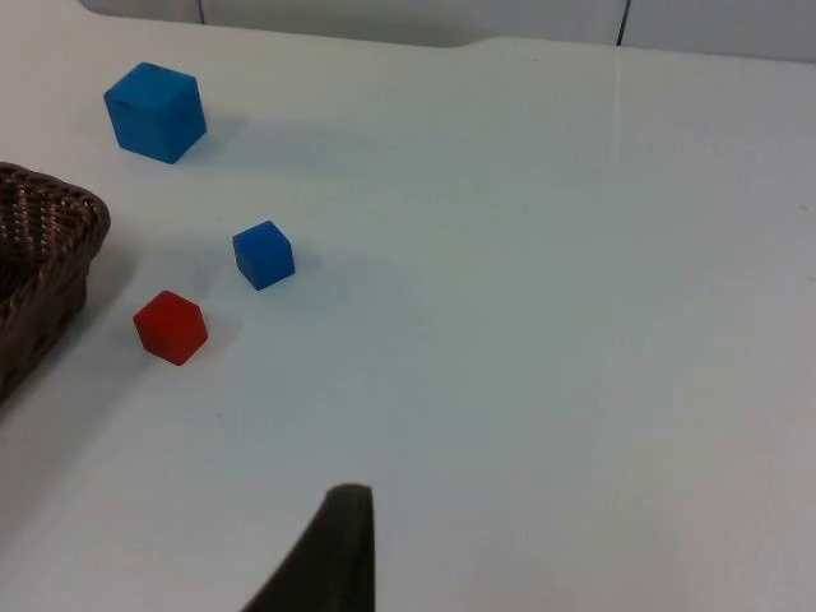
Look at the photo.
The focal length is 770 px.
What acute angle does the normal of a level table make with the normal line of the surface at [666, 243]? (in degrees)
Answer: 0 degrees
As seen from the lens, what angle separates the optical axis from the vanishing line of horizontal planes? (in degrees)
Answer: 48 degrees
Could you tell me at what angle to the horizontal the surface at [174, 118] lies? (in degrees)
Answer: 89 degrees
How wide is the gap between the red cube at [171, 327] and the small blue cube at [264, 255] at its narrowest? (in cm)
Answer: 4.6 centimetres
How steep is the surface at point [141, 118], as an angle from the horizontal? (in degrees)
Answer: 88 degrees
